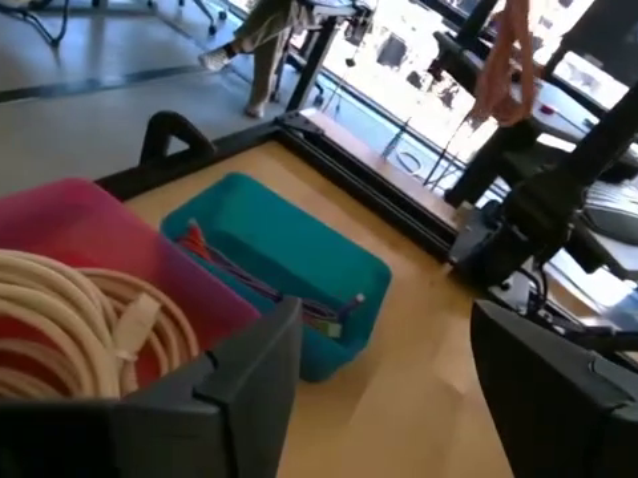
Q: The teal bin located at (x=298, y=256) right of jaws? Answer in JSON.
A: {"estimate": false}
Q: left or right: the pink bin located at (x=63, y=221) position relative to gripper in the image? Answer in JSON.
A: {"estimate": "left"}
